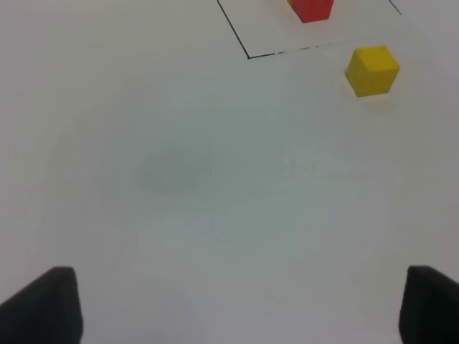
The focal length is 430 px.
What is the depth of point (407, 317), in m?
0.119
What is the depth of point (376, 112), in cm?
49.5
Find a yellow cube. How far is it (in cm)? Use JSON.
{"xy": [374, 68], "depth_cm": 48.6}
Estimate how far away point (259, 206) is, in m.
0.405
